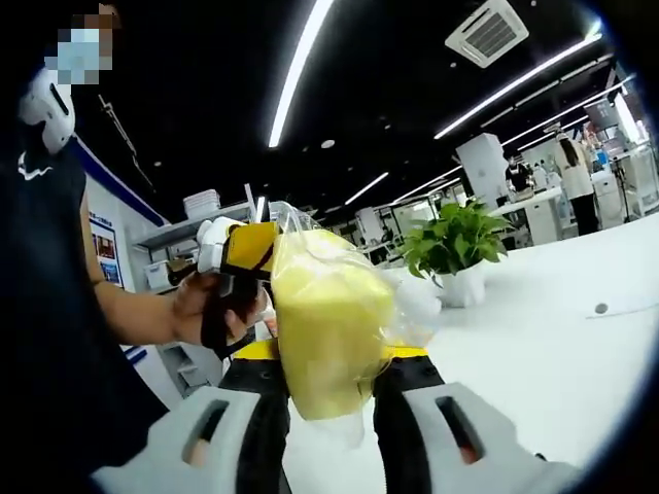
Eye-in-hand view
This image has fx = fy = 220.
Checking the surface at (212, 296) against the surface at (336, 67), the one with less depth is the surface at (212, 296).
Checking the surface at (376, 348) against the surface at (430, 190), the one with less depth is the surface at (376, 348).
Checking the surface at (238, 302) against the surface at (440, 351), the one with less depth is the surface at (238, 302).
From the viewpoint of this photo, the surface at (248, 136) is 2662 mm away.
